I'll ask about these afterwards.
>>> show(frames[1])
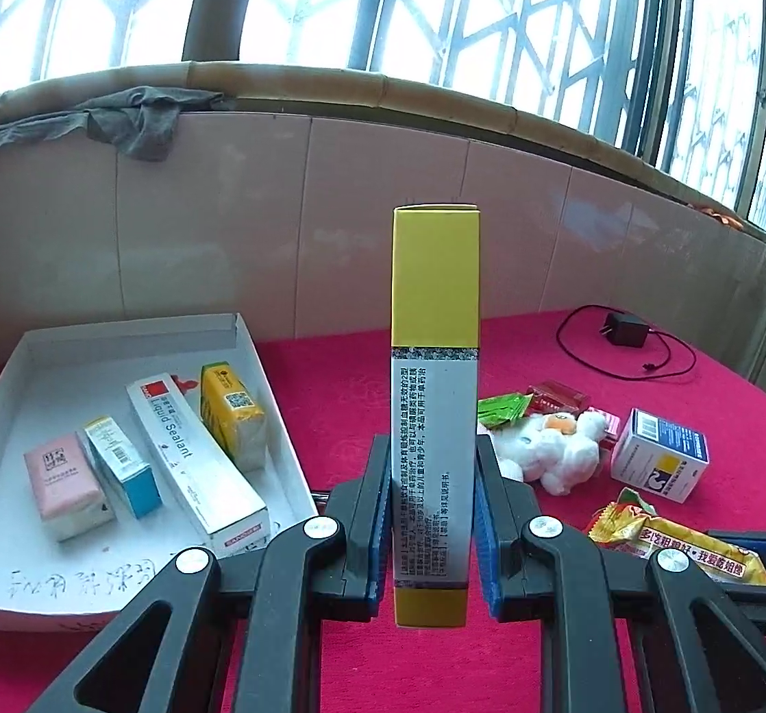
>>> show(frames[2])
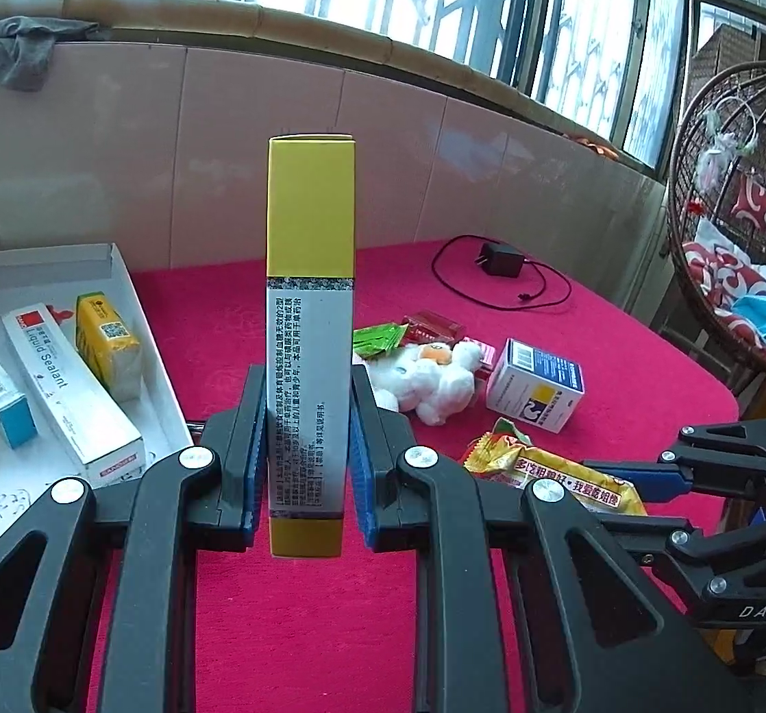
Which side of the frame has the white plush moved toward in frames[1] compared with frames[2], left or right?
right
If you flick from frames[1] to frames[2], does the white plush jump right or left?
left
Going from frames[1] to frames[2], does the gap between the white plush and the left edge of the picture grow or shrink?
shrink
